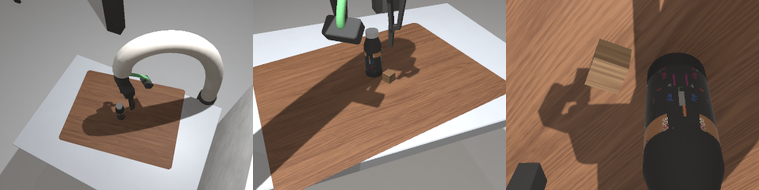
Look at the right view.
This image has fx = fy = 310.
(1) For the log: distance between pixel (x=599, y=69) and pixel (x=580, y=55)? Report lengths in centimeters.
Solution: Around 2.9 cm.
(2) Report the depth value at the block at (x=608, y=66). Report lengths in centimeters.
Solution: 19.8 cm.
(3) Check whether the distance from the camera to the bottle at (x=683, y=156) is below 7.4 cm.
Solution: Nope
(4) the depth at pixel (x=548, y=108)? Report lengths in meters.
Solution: Looks like 0.258 m.
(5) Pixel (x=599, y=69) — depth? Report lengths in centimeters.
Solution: 20.0 cm or so.
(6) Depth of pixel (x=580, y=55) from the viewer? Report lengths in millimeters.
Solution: Pixel (x=580, y=55) sits about 222 mm away.
